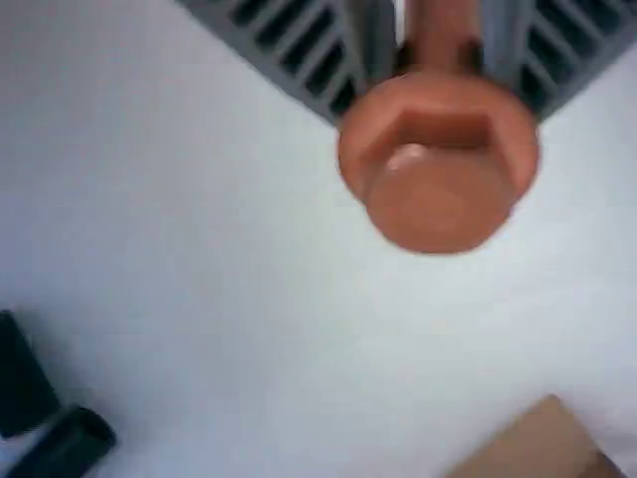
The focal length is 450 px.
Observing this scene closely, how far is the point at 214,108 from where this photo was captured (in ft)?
1.13

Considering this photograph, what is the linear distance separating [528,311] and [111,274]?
28.7 cm

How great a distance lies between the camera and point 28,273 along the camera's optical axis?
352mm

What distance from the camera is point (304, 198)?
31.8 cm

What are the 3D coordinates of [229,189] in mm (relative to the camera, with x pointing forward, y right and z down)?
(332, -66, -35)

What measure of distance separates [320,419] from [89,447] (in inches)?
5.92

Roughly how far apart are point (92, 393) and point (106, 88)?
0.23 m

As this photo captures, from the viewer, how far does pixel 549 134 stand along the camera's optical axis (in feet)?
0.96

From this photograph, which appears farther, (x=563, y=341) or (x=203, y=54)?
(x=203, y=54)

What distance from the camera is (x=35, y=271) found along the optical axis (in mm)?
351

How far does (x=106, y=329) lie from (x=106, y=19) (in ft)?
0.83

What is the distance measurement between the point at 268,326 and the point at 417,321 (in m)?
0.10

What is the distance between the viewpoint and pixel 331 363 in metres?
0.28

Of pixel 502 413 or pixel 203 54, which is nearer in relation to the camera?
pixel 502 413

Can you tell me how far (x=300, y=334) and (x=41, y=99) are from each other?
0.29 m

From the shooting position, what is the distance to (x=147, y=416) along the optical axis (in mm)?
300

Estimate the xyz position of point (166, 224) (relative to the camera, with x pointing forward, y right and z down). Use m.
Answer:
(0.337, -0.114, -0.010)

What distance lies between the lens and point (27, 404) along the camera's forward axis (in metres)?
0.30

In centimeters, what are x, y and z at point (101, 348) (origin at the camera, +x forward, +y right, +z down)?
(32.2, -15.5, 7.9)

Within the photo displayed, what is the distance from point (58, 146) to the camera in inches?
14.43
